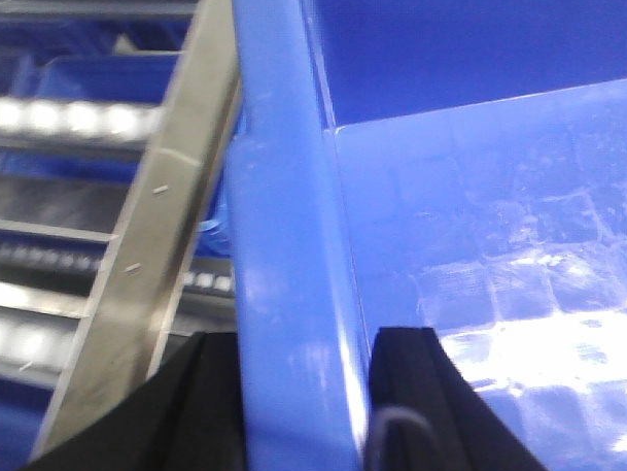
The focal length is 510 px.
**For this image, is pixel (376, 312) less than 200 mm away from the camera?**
no

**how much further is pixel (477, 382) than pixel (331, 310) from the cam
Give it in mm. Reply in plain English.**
The front-to-back separation from pixel (331, 310) back to pixel (477, 382) is 169 mm.

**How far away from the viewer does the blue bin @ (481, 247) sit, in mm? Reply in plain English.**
The blue bin @ (481, 247) has a depth from the camera of 273 mm.

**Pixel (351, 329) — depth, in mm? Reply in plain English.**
The z-distance from the camera to pixel (351, 329) is 94 mm.

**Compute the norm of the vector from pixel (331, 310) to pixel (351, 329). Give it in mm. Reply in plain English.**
The vector from pixel (331, 310) to pixel (351, 329) has a length of 6 mm.

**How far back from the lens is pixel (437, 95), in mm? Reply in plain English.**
From the viewpoint of this photo, pixel (437, 95) is 288 mm away.

